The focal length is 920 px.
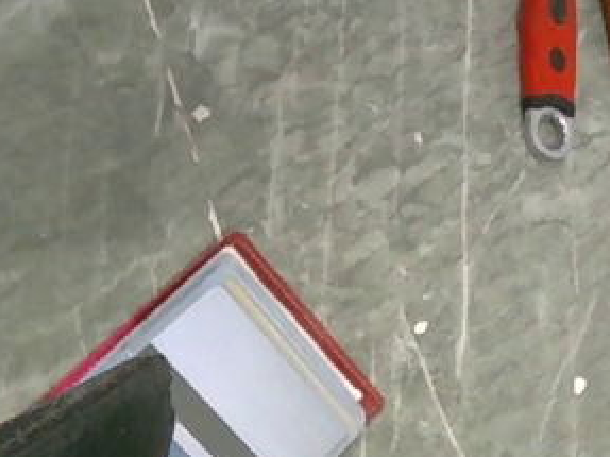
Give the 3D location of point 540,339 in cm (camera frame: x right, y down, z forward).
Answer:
(12.6, 5.9, 47.6)

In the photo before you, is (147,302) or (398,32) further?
(398,32)

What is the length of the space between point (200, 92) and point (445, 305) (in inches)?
6.06

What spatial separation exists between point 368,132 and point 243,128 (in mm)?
64

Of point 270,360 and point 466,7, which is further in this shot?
point 466,7

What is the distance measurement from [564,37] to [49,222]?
0.288 metres

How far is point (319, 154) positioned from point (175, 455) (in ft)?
0.497

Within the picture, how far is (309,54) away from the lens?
17.42 inches

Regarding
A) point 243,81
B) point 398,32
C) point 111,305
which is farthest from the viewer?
point 398,32

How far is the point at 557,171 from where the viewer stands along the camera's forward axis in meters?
0.500

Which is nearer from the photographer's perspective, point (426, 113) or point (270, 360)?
point (270, 360)

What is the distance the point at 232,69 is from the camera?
0.423 m

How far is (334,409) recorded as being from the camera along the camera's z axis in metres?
0.395

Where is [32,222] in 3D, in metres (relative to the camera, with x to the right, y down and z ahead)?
(-0.102, -0.002, 0.376)

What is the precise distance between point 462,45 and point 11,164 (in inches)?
9.17

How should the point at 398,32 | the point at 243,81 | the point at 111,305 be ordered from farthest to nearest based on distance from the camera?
1. the point at 398,32
2. the point at 243,81
3. the point at 111,305

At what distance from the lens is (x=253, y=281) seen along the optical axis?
395 mm

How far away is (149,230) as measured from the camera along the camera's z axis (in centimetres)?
39.6

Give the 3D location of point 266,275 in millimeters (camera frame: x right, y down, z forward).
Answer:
(-15, 20, 406)

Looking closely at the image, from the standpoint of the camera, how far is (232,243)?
403mm

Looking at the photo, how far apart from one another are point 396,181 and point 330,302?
7.1cm

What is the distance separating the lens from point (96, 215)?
38.7 centimetres

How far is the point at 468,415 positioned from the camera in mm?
449
